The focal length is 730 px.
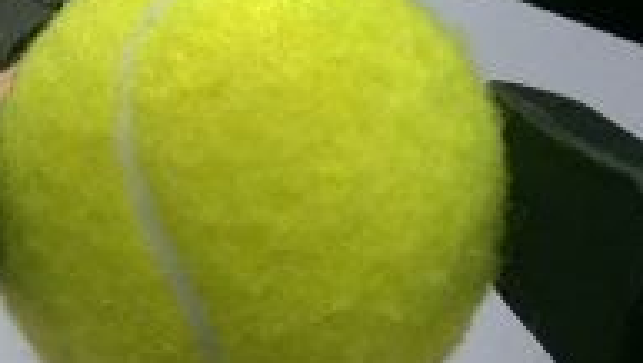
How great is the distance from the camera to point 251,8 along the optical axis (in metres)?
0.081

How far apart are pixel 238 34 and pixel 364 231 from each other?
26 mm

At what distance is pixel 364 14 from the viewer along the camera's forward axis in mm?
89

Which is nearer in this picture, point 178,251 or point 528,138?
point 178,251

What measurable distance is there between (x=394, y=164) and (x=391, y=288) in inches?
0.55

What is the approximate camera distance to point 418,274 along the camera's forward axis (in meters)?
0.086

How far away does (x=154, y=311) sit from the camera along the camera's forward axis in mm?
80

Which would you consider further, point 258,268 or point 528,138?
point 528,138

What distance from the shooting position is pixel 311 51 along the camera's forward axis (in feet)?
0.268

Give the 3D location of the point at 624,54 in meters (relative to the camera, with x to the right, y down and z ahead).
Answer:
(0.210, -0.089, 0.560)

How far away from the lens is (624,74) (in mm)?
541

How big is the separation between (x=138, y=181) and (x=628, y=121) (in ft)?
1.565

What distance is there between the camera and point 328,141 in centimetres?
8.0

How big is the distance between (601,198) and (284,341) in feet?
0.130

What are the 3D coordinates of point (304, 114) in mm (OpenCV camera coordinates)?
(-2, -7, 80)

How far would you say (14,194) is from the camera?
0.085m

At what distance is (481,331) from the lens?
1.221 feet

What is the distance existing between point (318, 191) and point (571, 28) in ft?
1.782

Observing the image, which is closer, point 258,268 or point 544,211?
point 258,268

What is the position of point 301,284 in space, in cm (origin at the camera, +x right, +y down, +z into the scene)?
(-0.2, 1.1, 8.0)
